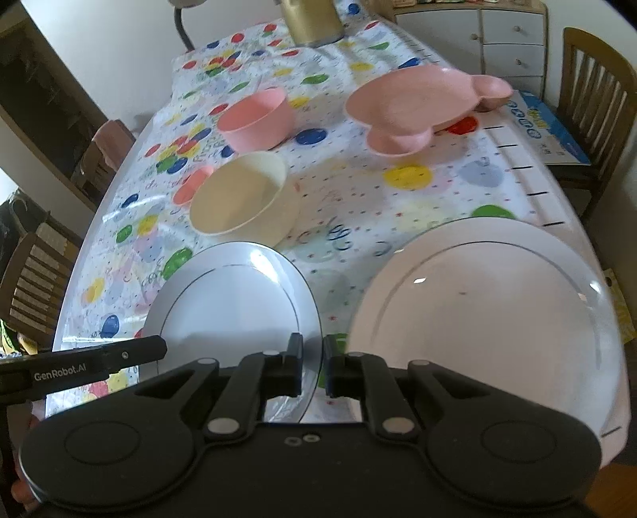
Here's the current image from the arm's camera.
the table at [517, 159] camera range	0.252m.
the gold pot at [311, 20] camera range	0.535m.
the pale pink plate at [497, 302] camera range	0.191m.
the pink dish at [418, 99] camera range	0.347m.
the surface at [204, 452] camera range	0.047m.
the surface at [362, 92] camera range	0.355m.
